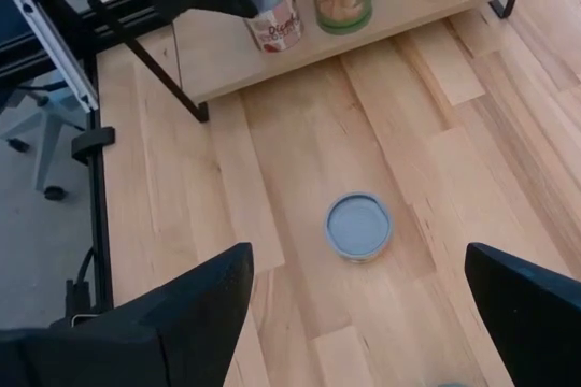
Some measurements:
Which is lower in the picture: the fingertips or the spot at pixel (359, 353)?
the spot at pixel (359, 353)
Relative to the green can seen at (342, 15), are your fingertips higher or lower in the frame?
lower
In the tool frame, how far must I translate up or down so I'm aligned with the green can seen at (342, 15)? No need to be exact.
up: 11 centimeters
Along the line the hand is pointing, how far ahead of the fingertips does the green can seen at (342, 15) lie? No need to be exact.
32 centimeters
